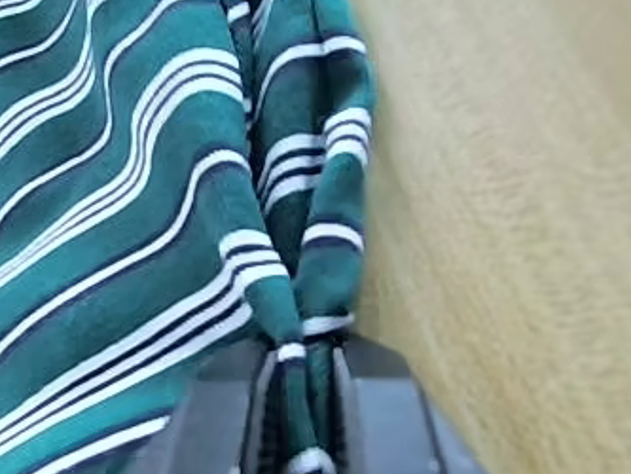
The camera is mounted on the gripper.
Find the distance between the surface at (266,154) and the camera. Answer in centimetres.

11.6 cm

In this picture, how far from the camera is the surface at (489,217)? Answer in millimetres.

103 mm

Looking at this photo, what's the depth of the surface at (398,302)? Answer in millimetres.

105 mm

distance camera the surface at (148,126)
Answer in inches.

5.0 in

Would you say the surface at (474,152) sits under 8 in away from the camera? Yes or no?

Yes

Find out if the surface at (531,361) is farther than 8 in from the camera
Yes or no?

No

